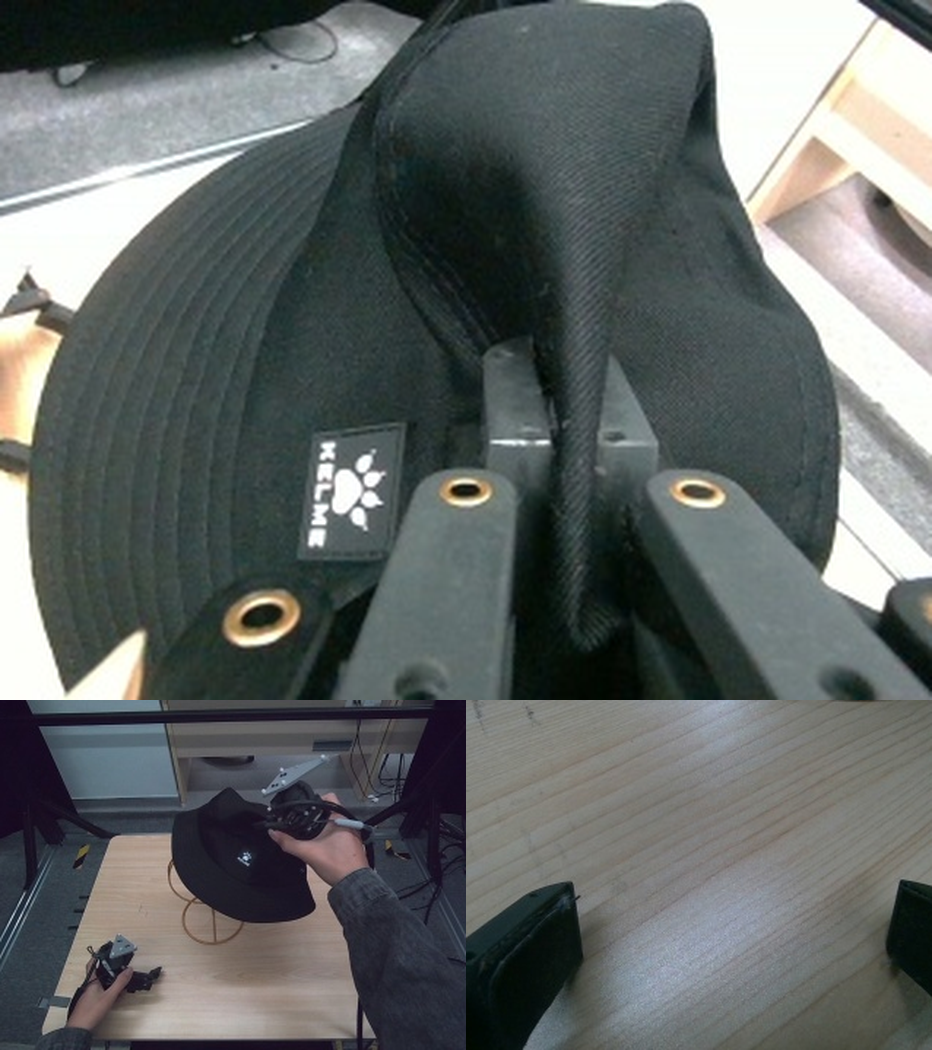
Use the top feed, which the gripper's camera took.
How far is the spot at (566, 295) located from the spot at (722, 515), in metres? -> roughly 0.036 metres
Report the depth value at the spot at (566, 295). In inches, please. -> roughly 3.5 inches
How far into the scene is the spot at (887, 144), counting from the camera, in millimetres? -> roughly 1214 millimetres
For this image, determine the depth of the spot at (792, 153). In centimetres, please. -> roughly 134.8 centimetres
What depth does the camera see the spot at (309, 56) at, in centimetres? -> roughly 169.4 centimetres
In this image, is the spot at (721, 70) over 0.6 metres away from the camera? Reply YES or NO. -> YES
